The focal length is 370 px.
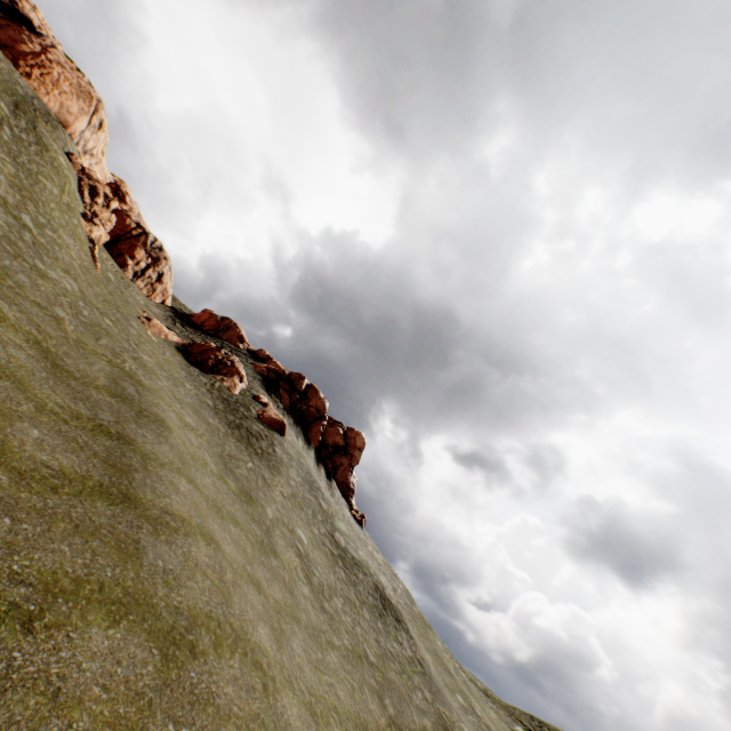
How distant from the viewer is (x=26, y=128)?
22828 millimetres

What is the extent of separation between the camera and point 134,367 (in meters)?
17.8

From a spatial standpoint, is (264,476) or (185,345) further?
(185,345)

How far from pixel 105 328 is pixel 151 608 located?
1617 cm

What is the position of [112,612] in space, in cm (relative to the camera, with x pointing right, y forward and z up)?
(-431, 623, -421)

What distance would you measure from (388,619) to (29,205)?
3156cm

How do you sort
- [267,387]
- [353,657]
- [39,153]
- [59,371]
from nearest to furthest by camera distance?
[59,371] < [353,657] < [39,153] < [267,387]

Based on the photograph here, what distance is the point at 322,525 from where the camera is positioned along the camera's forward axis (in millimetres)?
26172

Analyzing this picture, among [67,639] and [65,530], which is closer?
[67,639]

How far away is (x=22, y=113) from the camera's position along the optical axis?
23141 mm

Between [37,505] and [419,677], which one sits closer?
[37,505]

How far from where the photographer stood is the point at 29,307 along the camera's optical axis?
13.1 metres

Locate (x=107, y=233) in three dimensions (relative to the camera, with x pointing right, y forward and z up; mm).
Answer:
(-22143, 31422, 11341)

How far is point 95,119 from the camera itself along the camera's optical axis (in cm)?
5350

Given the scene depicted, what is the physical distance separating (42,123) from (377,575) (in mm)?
40358

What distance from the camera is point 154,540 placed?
8.54m

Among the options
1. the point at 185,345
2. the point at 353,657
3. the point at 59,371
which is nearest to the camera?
the point at 59,371

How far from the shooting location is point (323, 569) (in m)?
21.2

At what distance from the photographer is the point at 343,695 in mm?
13312

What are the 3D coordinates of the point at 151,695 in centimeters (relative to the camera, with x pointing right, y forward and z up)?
(-338, 576, -519)

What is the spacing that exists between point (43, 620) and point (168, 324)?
112 ft

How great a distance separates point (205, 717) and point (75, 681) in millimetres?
2410

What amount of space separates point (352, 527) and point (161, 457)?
104ft
